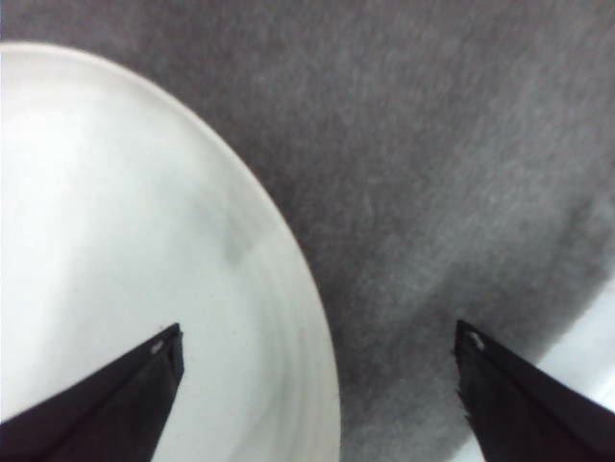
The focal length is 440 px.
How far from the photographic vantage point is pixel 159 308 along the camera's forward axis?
14.9 centimetres

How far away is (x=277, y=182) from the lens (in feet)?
0.446

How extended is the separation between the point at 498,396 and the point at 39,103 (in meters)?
0.155

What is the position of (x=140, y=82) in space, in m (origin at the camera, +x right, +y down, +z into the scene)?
(-0.049, -0.040, 0.119)

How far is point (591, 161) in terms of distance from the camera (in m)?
0.115

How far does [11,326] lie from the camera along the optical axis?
17.0 centimetres

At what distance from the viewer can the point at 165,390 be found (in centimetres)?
10.7

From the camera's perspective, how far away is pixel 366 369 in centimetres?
13.7

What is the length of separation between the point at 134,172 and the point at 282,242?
0.057 m

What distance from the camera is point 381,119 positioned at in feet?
0.416

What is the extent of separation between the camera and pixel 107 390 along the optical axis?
0.282 ft

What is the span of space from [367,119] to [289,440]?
0.099 m

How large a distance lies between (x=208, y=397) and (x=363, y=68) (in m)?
0.117

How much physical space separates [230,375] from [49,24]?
134 millimetres

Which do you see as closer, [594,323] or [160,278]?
[594,323]

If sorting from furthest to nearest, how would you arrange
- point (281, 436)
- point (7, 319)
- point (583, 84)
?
point (7, 319)
point (281, 436)
point (583, 84)

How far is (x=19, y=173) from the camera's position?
15.7 cm

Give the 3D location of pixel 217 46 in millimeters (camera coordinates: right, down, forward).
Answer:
(-31, -56, 135)

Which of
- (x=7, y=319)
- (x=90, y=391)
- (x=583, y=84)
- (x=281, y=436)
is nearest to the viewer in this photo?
(x=90, y=391)

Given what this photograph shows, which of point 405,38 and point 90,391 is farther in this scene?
point 405,38

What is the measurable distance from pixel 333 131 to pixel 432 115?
0.029 m

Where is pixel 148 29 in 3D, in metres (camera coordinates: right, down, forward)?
(-0.055, -0.064, 0.140)
